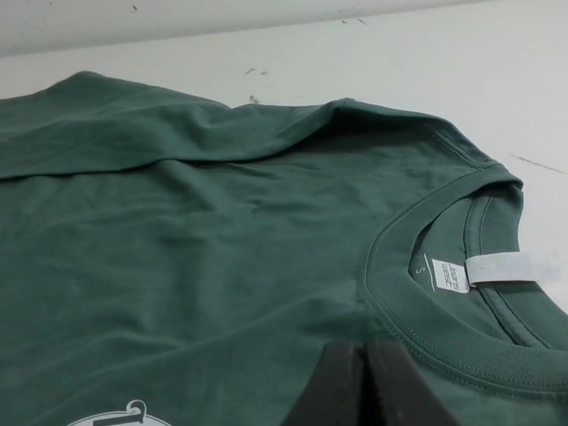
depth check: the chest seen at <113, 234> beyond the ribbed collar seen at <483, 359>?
Yes
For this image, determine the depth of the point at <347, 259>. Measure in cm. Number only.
37.8
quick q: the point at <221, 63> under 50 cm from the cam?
No
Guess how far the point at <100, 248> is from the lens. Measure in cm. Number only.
42.3
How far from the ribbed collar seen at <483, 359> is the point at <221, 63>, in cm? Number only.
46.2
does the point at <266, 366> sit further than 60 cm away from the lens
No
